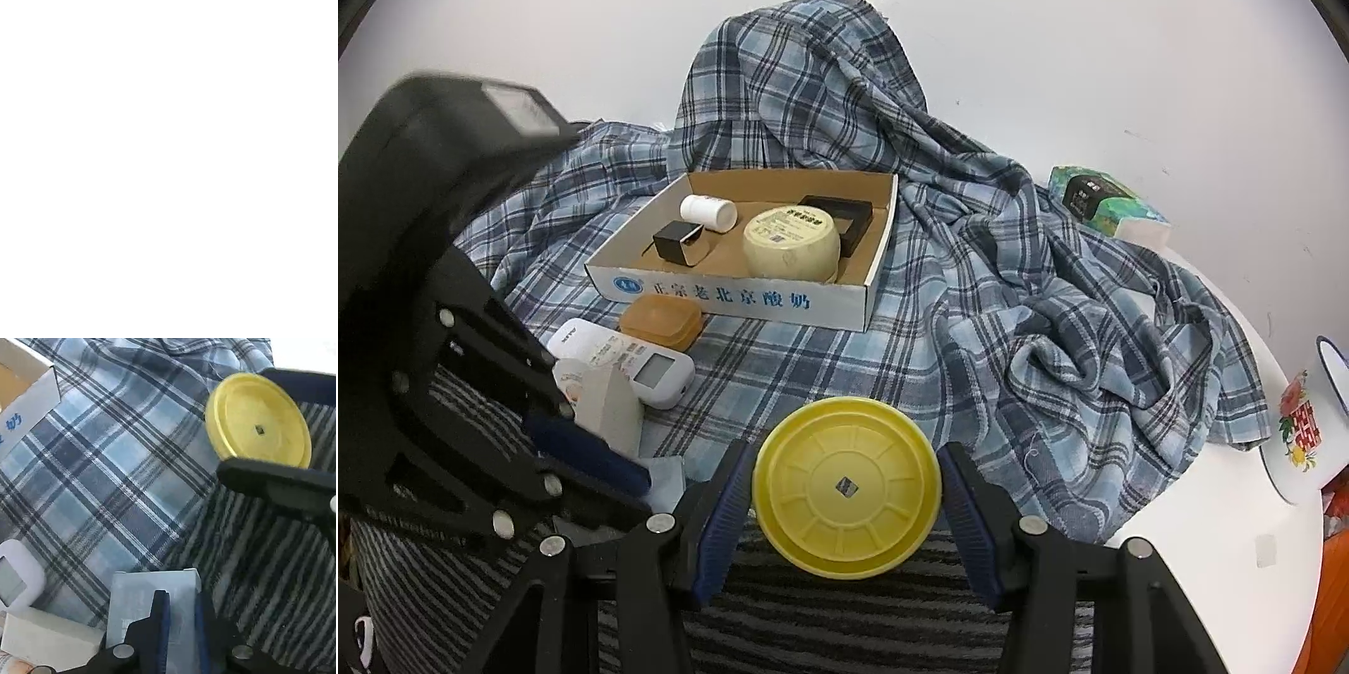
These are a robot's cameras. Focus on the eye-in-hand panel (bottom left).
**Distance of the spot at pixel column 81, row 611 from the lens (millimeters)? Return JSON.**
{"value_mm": 151}

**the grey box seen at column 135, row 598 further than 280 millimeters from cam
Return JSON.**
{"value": false}

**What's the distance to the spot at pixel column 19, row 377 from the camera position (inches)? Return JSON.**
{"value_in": 7.6}

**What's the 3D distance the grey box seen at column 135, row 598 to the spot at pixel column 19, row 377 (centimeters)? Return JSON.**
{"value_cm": 20.8}

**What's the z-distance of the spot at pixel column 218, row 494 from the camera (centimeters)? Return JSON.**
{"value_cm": 16.2}

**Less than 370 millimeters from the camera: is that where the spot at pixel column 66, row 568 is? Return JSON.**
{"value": true}

